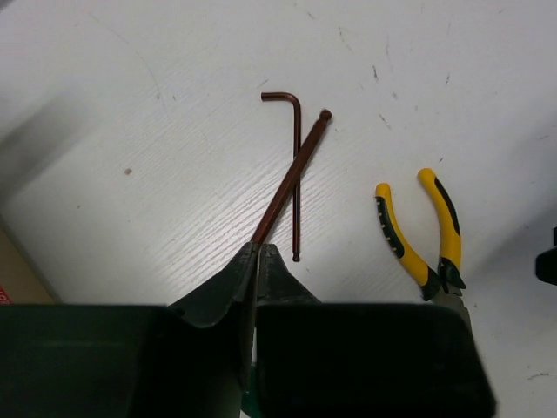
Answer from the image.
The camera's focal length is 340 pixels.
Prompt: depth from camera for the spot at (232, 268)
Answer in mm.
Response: Roughly 110 millimetres

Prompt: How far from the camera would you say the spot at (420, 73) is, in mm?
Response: Roughly 291 millimetres

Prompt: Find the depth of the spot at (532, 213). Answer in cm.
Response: Roughly 27.0 centimetres

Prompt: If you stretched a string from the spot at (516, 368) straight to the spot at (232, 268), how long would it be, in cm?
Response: Roughly 27.1 centimetres

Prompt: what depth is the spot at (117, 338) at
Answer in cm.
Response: Roughly 3.2 centimetres

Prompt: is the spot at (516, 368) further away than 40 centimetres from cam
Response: Nope

